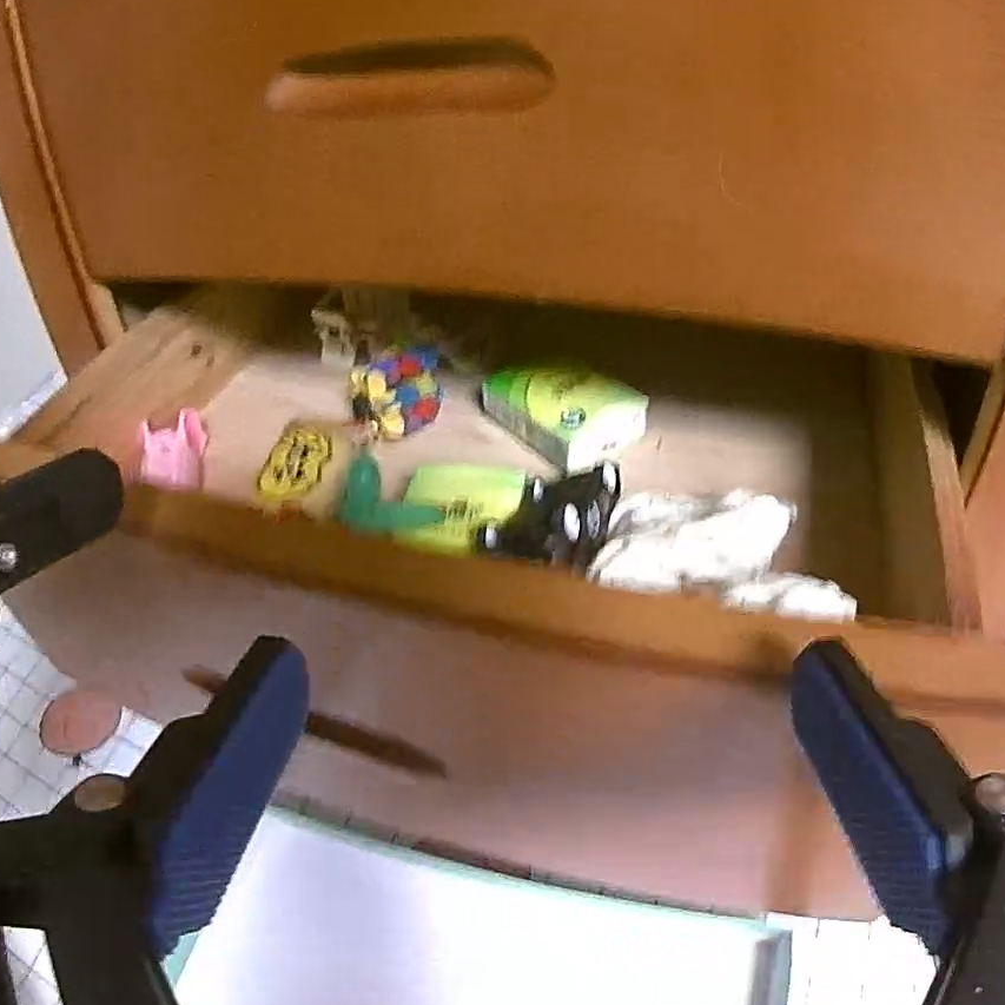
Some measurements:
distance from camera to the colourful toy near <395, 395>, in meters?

0.320m from the camera.

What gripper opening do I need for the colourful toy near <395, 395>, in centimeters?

It's about 4.2cm across.

